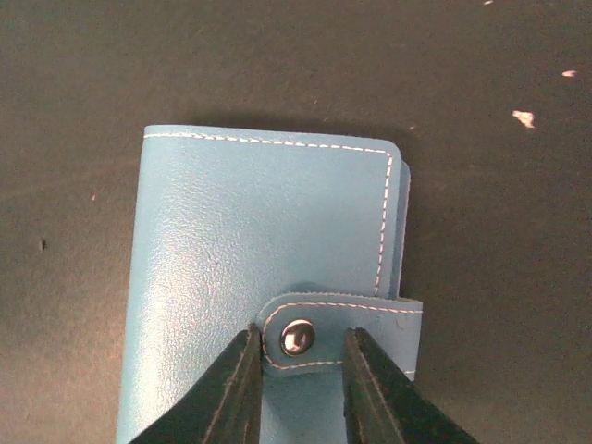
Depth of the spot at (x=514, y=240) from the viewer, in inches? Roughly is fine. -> 4 in
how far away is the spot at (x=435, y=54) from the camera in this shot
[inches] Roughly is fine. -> 4 in
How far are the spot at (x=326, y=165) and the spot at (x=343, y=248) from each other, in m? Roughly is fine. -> 0.02 m
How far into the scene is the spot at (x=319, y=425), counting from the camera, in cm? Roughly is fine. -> 10 cm
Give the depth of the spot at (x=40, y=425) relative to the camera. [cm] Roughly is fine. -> 12 cm
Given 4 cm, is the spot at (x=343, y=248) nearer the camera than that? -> no
